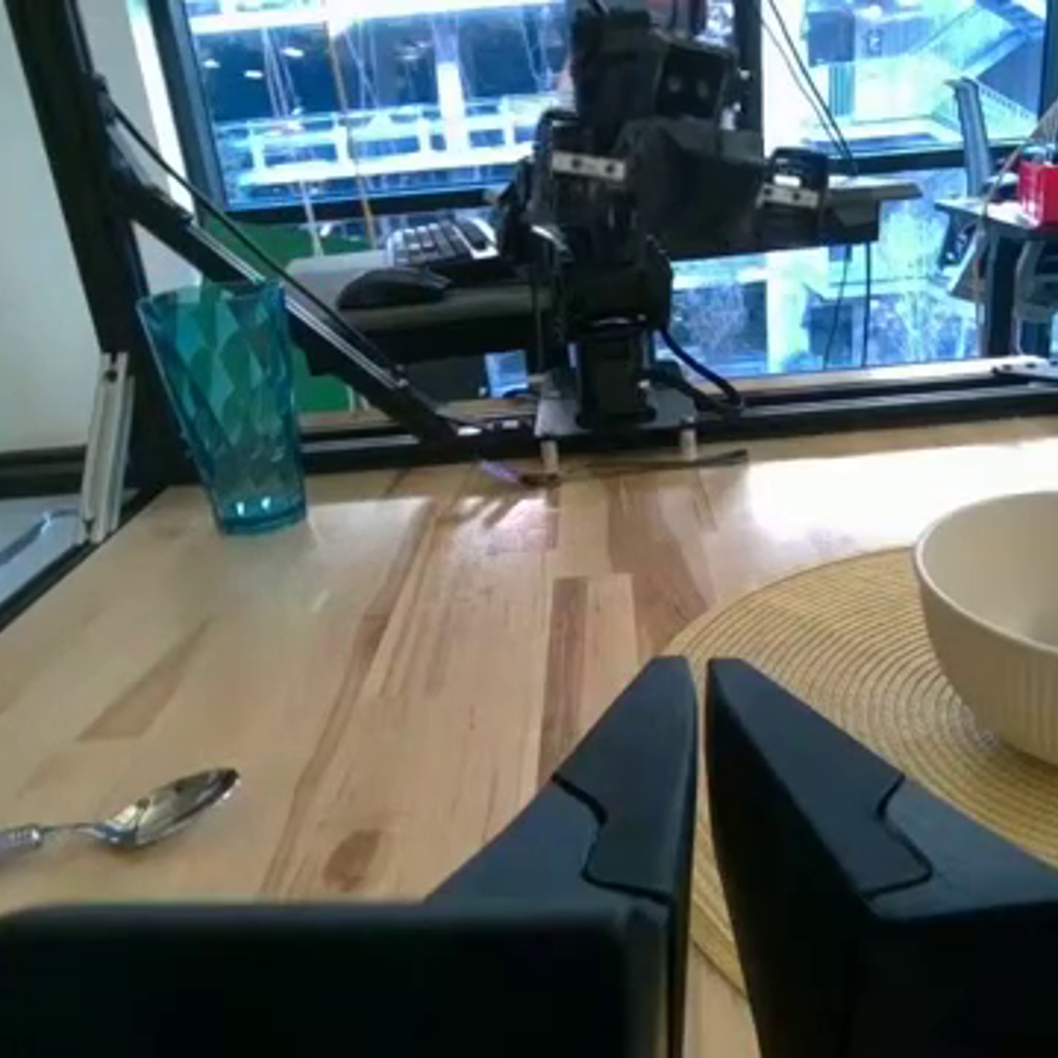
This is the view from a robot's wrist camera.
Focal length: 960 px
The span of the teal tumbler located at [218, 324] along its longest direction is 16.4 cm.
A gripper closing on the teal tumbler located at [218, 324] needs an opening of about 7.2 cm.
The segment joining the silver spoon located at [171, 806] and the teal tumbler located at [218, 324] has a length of 33.4 cm.
